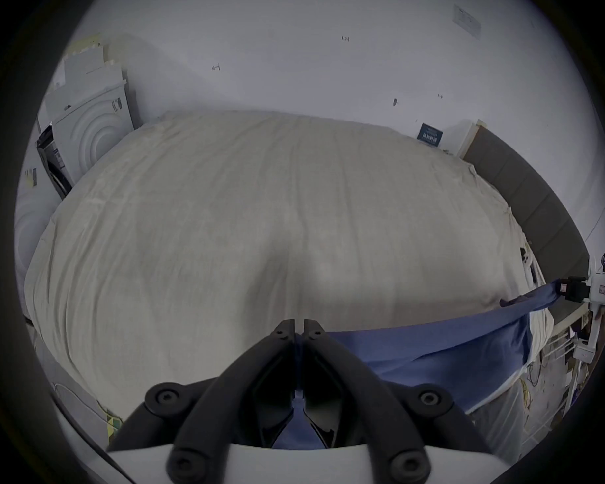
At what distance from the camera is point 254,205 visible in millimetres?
336

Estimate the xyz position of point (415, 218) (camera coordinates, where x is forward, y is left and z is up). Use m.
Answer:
(0.387, -0.265, 0.056)

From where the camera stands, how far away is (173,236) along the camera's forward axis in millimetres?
271

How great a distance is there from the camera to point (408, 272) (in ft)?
0.973

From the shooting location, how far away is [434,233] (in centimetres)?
36.8

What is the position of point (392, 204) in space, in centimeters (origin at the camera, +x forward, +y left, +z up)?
(40.3, -21.2, 8.7)

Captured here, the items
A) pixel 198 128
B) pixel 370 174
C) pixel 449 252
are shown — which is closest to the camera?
pixel 449 252

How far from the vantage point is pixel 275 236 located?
301 millimetres

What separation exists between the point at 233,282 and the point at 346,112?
1020mm

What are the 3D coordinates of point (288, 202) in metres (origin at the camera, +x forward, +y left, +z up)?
(0.353, 0.028, 0.076)

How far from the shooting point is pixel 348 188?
0.409 m

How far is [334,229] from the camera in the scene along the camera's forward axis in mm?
328

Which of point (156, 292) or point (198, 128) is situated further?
point (198, 128)

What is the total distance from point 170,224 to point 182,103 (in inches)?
40.31

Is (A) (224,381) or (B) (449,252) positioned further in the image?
(B) (449,252)

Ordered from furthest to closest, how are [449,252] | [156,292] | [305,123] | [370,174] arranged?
[305,123] > [370,174] > [449,252] > [156,292]

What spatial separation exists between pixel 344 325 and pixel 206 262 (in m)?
0.217

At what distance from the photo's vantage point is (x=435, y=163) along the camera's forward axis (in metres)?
0.646

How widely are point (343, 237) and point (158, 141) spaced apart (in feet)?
2.469

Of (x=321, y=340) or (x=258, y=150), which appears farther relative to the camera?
(x=258, y=150)

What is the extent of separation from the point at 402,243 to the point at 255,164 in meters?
0.377

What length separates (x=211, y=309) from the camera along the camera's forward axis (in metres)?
0.215

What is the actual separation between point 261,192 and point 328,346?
33.4 cm
